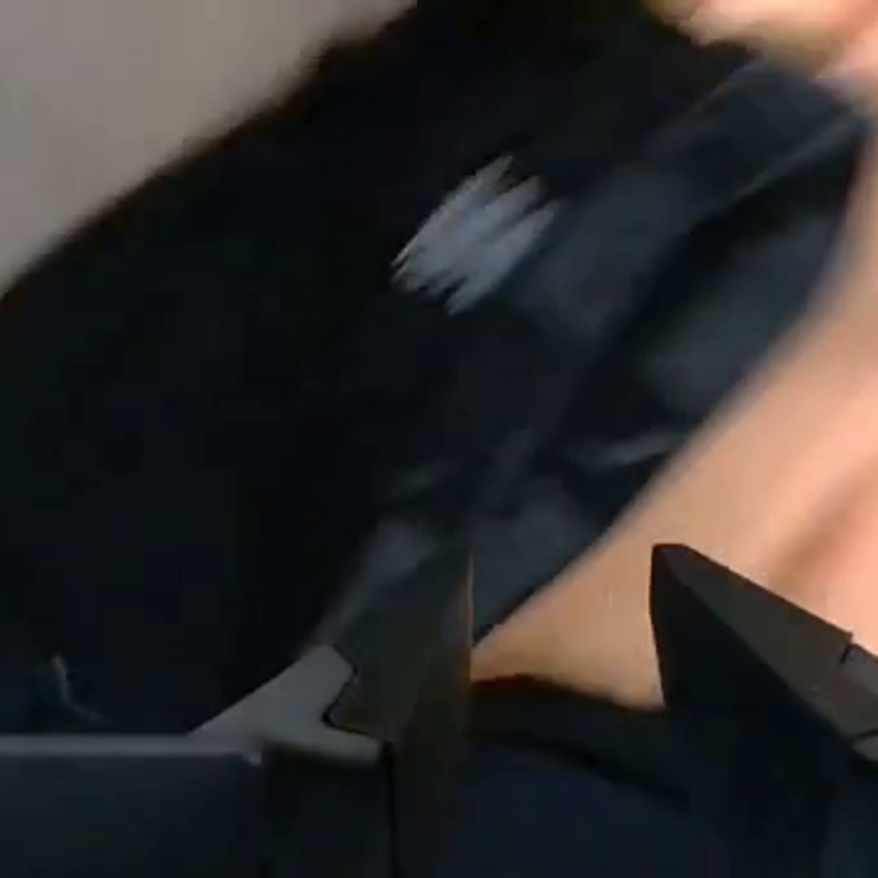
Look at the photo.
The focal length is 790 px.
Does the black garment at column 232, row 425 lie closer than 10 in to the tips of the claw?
yep
